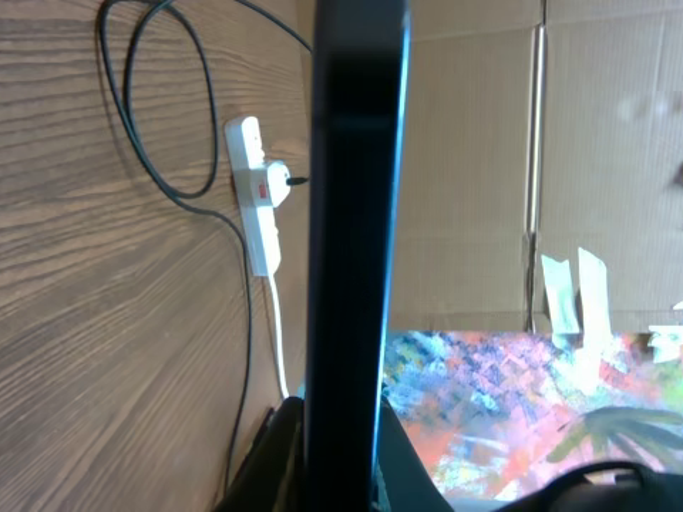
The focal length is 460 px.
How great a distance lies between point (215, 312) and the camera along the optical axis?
0.51 m

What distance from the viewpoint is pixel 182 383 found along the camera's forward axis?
0.43 m

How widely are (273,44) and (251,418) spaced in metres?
0.57

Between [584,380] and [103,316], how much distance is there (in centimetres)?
102.0

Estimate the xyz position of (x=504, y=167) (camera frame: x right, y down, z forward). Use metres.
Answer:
(0.315, -0.173, 0.912)

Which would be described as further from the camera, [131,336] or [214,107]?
[214,107]

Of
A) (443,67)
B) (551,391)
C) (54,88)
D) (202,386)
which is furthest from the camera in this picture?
(551,391)

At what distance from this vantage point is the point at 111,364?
33.4 centimetres

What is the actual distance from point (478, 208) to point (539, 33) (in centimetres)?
32.8

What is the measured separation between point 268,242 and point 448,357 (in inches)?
24.65

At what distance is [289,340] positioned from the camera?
0.78m

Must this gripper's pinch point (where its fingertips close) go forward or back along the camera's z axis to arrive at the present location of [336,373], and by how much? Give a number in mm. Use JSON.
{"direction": "back", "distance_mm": 34}

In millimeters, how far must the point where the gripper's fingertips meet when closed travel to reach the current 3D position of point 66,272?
264

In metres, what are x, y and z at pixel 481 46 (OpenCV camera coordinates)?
(0.256, -0.385, 0.857)

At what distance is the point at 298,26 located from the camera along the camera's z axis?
2.933 ft

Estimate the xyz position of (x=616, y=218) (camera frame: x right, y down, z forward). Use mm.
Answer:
(526, -72, 905)

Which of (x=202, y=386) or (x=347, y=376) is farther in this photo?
(x=202, y=386)

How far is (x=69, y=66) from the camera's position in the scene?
0.975ft

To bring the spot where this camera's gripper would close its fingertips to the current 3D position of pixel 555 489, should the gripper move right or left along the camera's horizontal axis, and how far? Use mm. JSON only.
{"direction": "right", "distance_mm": 116}

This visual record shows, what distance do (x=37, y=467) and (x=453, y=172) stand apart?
83.2cm

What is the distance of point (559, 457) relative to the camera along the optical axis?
109.7 cm

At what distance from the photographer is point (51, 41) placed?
0.28m

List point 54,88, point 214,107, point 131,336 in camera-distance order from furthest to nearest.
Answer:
point 214,107
point 131,336
point 54,88

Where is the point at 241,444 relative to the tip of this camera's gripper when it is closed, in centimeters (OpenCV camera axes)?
(-11.9, 20.0, 47.1)

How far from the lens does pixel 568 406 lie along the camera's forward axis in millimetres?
1056

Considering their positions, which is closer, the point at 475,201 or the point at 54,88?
the point at 54,88

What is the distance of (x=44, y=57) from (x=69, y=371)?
0.20m
